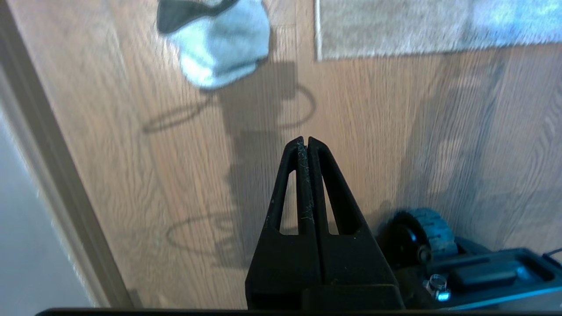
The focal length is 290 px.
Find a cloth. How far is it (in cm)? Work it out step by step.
Pixel: (219, 48)
Opposite edges: (173, 44), (268, 44)
Apparent size = 268 - 173 = 95 px
True size: about 12.6 cm
Distance = focal length * true size / apparent size = 290 * 12.6 / 95 = 38.5 cm
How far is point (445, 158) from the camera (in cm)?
57.5
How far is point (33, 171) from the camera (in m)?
0.38
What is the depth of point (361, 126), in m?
0.52
